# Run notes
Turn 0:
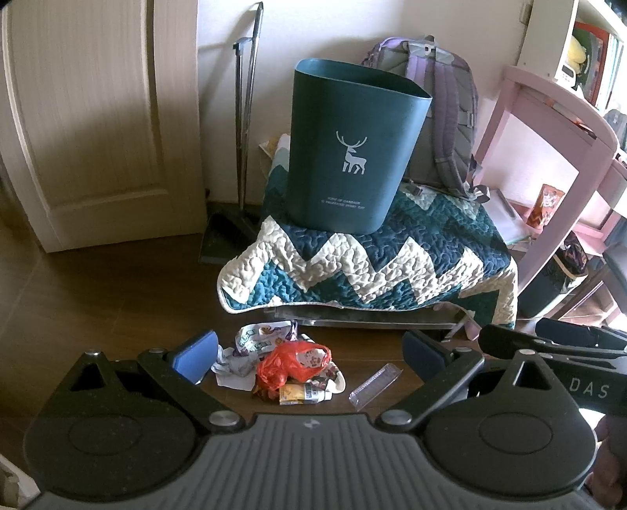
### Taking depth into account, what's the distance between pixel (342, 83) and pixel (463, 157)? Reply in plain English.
It's about 0.517 m.

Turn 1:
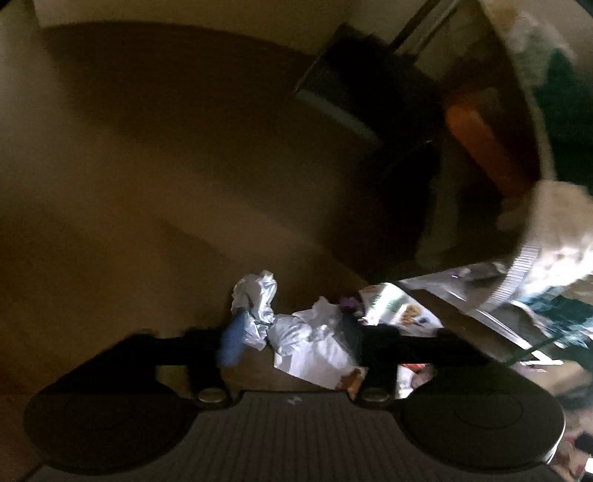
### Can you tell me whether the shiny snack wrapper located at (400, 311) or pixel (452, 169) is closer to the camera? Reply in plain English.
Going with the shiny snack wrapper located at (400, 311).

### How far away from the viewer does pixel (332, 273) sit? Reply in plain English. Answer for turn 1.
0.413 m or so.

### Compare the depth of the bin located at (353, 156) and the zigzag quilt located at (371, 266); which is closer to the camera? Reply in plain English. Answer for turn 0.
The bin is closer to the camera.

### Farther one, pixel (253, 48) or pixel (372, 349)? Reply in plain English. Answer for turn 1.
Pixel (253, 48) lies farther out.

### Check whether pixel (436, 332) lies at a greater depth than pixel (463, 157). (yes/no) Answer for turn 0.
Yes

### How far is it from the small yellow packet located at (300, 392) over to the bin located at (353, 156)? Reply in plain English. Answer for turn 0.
It's about 0.546 m.

